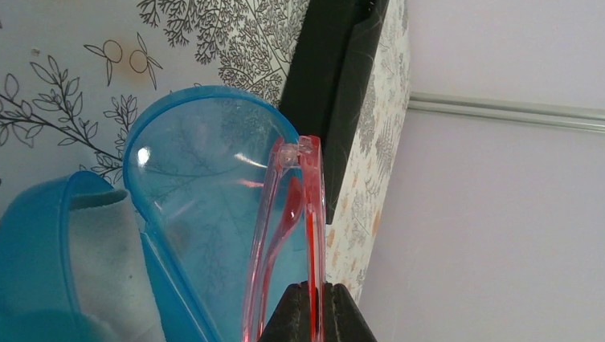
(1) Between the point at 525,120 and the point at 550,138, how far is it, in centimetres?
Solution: approximately 5.1 centimeters
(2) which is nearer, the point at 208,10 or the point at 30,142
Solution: the point at 30,142
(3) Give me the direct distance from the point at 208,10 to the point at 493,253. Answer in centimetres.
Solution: approximately 58.4 centimeters
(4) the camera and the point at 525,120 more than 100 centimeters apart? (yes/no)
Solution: no
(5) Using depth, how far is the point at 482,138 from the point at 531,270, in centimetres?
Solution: approximately 24.2 centimeters
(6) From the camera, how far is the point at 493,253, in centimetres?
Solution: approximately 55.7 centimeters
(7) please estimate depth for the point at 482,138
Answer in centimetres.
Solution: approximately 63.6 centimeters
